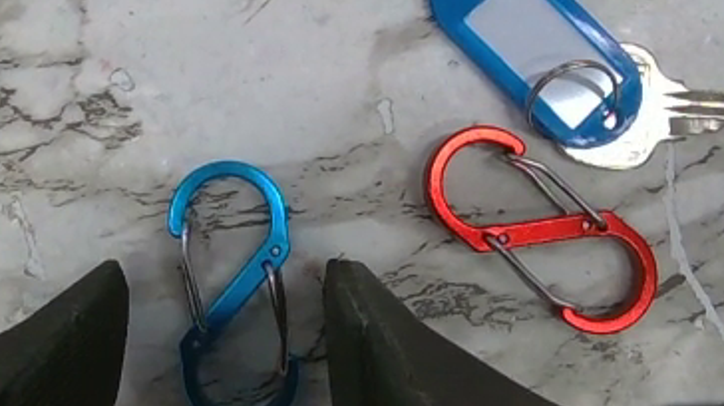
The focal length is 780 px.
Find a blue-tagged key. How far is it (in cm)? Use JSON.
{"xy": [549, 56], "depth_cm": 15.1}
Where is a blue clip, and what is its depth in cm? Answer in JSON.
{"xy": [263, 265], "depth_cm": 15.1}
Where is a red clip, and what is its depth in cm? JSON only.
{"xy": [502, 239], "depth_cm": 14.8}
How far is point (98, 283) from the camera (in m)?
0.129
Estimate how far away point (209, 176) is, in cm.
15.1
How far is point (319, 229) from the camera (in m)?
0.153
